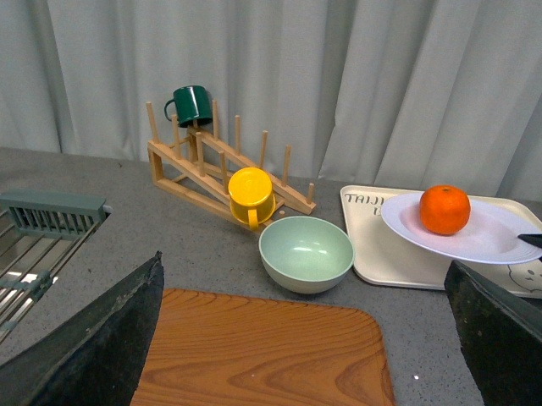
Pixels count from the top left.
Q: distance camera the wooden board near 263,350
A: 39.5cm
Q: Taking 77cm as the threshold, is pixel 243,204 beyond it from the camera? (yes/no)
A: No
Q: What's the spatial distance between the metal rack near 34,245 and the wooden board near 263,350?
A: 49.0cm
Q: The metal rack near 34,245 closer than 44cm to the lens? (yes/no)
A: No
